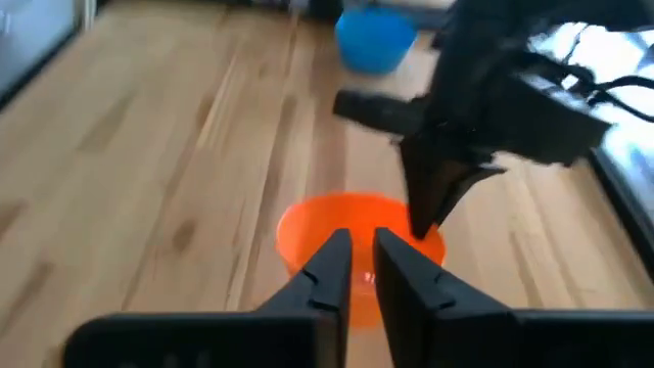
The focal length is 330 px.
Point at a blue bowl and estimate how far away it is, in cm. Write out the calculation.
Location: (375, 34)
Endpoints: (337, 41), (413, 41)
Size in the image = 413 − 337 = 76 px
True size ≈ 11.7 cm
Distance from the camera = focal length × true size / size in the image = 330 × 11.7 / 76 = 50.8 cm
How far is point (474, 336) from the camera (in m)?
0.045
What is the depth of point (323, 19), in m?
0.584
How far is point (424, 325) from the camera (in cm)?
6.3
